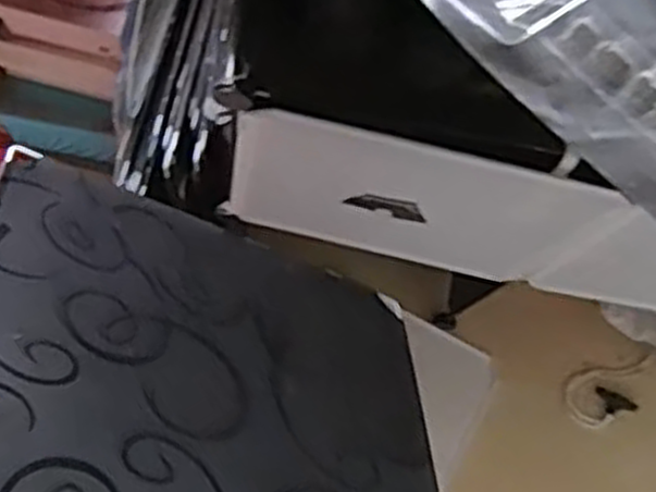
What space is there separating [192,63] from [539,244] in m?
0.438

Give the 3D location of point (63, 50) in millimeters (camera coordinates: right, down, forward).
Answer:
(-354, -260, 1140)

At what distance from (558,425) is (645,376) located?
0.156 m

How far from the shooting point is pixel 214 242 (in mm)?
690

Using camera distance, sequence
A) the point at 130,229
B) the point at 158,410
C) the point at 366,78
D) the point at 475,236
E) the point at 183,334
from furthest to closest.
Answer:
the point at 475,236 → the point at 366,78 → the point at 130,229 → the point at 183,334 → the point at 158,410

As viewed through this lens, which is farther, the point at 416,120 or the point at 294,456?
the point at 416,120

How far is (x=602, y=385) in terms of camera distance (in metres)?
1.456

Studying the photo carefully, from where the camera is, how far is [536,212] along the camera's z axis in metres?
0.838

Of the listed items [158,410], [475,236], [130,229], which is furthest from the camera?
[475,236]

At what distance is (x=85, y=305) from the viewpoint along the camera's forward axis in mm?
556

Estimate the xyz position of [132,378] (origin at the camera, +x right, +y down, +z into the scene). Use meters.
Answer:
(-0.122, 0.081, 0.529)

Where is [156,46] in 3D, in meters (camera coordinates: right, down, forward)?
(-0.226, -0.259, 1.124)

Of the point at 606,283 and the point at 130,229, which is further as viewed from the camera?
the point at 606,283

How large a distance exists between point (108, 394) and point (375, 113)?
0.362 metres

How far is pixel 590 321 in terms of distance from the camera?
4.745 ft

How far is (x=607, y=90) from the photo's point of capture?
0.308 m

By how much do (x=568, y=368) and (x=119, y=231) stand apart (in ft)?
3.297

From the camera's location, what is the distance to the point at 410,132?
766mm

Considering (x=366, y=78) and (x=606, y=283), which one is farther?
(x=606, y=283)

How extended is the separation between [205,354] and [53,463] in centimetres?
14.7

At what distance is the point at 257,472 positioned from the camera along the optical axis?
0.537m

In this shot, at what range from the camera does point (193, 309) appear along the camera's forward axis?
60.9 centimetres

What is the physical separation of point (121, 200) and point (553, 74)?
16.75 inches
